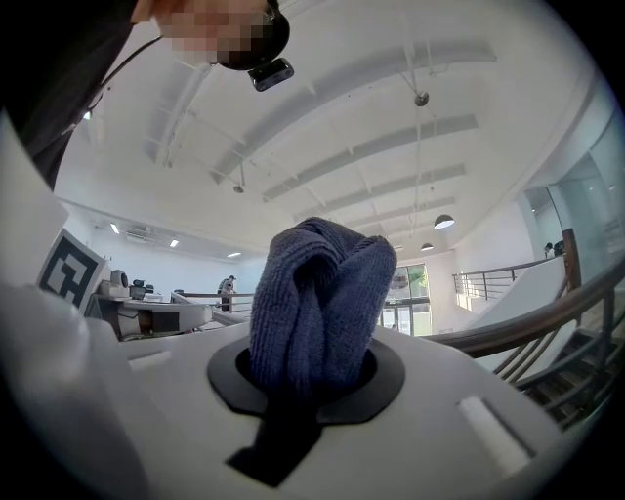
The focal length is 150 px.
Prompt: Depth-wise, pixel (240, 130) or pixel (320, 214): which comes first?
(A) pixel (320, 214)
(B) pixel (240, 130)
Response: (B)

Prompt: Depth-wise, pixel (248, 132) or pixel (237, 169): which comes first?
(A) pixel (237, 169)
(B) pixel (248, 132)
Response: (B)

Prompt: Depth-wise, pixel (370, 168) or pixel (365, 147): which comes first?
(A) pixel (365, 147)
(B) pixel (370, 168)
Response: (A)

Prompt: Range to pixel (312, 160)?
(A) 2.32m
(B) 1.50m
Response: (A)

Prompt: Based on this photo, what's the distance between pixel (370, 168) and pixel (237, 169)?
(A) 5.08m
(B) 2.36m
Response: (B)

